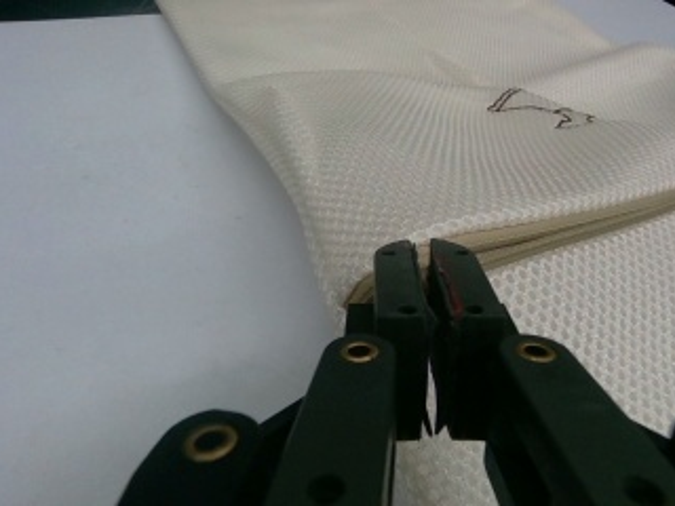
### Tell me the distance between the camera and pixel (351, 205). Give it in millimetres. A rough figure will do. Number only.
181

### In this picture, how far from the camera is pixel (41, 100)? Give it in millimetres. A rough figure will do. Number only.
273

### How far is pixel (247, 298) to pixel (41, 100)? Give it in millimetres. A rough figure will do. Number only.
182

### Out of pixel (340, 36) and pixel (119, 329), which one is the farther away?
pixel (340, 36)

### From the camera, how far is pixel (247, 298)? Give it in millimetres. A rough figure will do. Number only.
202

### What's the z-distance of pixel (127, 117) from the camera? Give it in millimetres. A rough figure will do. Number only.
272

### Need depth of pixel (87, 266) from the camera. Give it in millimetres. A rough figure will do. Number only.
204

